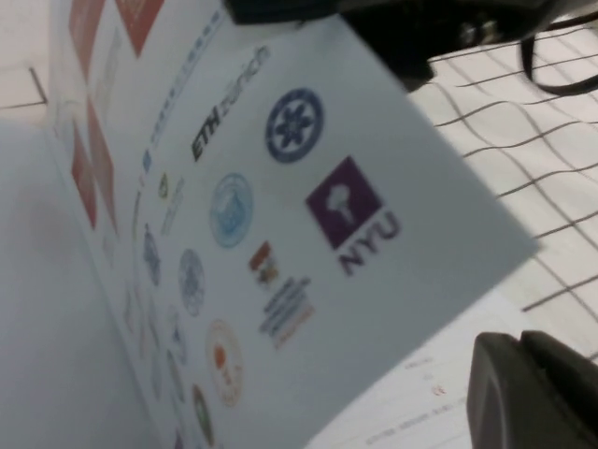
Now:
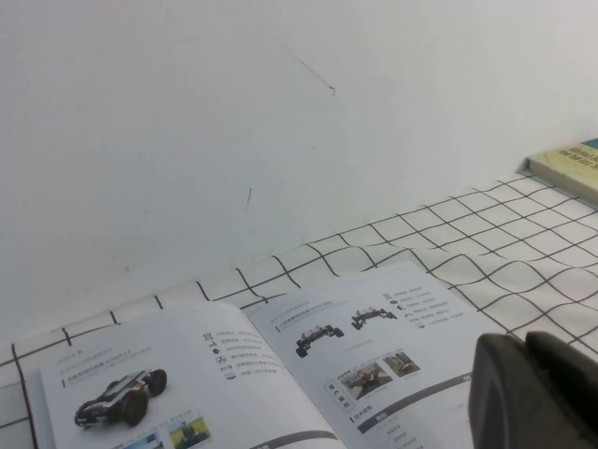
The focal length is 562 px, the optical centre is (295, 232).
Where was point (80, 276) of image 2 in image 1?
out of view
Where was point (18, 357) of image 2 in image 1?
out of view
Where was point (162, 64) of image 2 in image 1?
out of view
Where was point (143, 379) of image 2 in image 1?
out of view
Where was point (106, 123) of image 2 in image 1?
out of view
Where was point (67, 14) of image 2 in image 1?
out of view
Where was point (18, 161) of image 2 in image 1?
out of view
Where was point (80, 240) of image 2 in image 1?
out of view
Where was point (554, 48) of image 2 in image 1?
out of view
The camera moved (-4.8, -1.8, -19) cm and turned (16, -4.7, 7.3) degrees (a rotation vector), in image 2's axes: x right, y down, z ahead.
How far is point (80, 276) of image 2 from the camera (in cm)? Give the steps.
In image 1: out of view, so can't triangulate
Depth ≈ 58.0 cm
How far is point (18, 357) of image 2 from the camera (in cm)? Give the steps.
In image 1: out of view, so can't triangulate
Depth ≈ 55.8 cm
